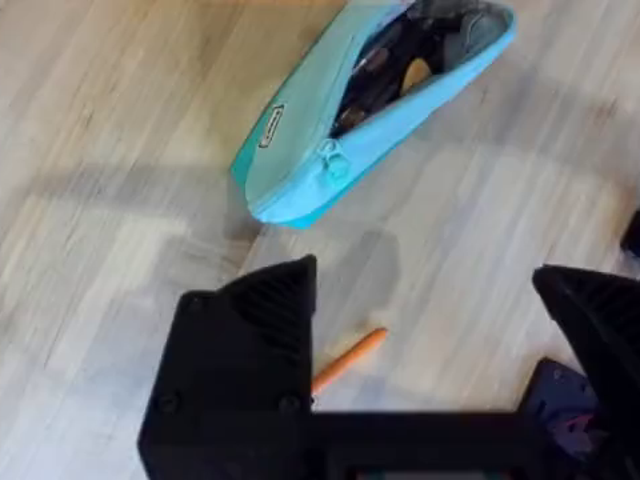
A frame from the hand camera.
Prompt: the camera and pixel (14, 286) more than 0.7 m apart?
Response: No

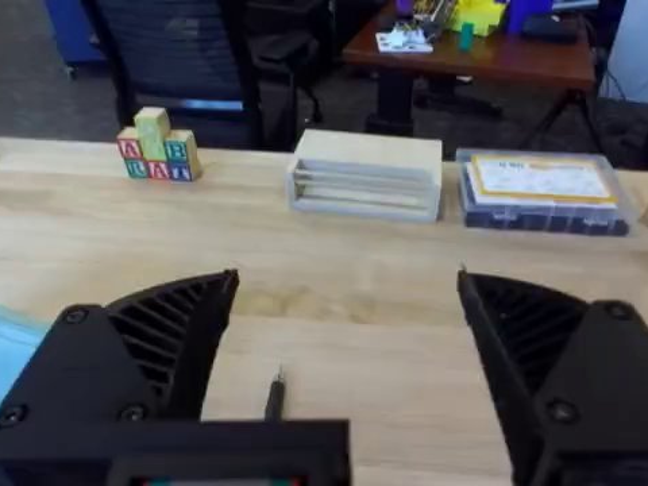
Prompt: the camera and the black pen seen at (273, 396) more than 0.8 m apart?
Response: No

